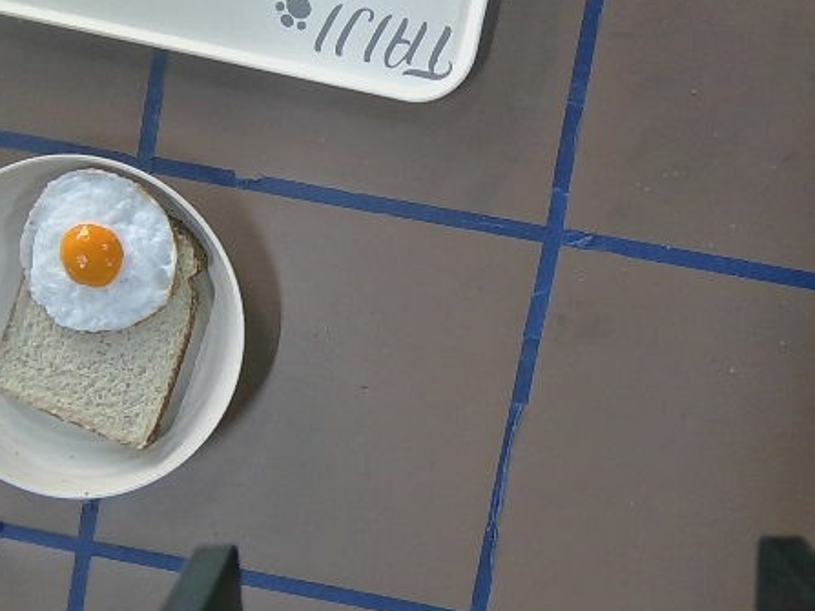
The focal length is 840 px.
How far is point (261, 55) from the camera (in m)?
0.488
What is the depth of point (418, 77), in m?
0.485
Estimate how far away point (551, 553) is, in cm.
50.5
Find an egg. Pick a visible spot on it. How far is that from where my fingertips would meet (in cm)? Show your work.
Where the fingertips would meet: at (494, 564), depth ≈ 16.0 cm
Egg: at (95, 236), depth ≈ 46.9 cm
Forward = object depth − fingertip depth = 46.9 − 16.0 = 30.9 cm
Right of the fingertips ≈ -20.1 cm
Down from the fingertips ≈ -6.7 cm
Distance = √(forward² + right² + down²) = √(30.9² + (-20.1)² + (-6.7)²) = 37.5 cm
